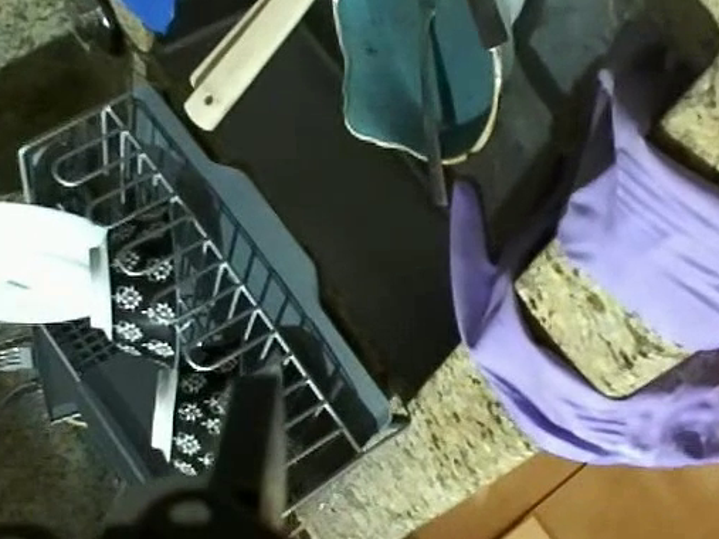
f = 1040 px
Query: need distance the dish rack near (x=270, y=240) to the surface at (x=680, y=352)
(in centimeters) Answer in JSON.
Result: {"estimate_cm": 40.8}
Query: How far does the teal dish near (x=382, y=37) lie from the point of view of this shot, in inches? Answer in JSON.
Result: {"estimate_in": 30.8}
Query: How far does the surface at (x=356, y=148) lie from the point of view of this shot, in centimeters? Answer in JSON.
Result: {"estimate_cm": 87.8}
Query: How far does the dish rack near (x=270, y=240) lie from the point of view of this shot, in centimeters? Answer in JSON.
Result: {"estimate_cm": 85.3}
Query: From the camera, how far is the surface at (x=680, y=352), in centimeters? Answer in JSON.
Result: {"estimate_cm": 52.7}
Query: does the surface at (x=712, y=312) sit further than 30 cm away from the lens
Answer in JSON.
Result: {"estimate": true}
